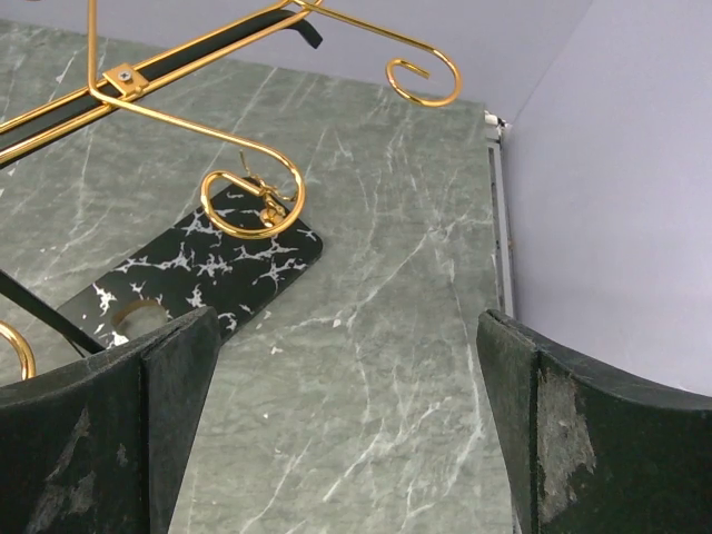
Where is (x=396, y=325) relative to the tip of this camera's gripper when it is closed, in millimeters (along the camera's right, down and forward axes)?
(40, 54, 357)

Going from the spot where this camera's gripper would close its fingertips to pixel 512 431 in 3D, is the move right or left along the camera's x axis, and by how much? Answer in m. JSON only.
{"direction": "right", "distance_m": 0.042}

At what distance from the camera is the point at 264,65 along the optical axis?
25.55 inches

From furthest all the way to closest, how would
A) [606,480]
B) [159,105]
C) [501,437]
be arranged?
[159,105] → [501,437] → [606,480]

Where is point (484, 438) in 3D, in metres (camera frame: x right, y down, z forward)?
(0.129, 0.188, 0.467)

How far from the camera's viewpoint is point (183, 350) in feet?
0.395

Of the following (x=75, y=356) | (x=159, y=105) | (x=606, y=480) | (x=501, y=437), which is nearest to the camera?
(x=606, y=480)

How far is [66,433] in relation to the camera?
0.073 m

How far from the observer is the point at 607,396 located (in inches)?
2.86

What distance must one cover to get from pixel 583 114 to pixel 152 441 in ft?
1.766

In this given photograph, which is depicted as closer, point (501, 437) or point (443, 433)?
point (501, 437)

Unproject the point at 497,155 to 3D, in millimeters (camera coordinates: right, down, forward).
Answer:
(203, -165, 663)

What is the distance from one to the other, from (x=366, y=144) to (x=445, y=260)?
202 mm

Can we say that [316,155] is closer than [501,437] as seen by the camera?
No

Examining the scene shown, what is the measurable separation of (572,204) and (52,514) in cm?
52.4

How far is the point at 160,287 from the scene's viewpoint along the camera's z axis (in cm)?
46.3

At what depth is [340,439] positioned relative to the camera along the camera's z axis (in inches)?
17.45

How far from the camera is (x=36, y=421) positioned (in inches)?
2.62

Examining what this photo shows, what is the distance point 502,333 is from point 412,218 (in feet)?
1.501

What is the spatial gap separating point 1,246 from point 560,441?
1.920ft

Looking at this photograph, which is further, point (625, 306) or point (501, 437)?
point (625, 306)

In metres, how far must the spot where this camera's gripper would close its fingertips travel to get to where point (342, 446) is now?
0.337

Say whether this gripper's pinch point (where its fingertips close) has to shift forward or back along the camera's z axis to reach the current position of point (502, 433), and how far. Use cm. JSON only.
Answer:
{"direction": "back", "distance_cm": 2.6}

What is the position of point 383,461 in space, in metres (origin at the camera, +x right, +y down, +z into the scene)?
(0.019, 0.200, 0.441)

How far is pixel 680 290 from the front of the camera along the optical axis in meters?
0.333

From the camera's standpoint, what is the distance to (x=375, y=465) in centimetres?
43.8

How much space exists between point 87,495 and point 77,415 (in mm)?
16
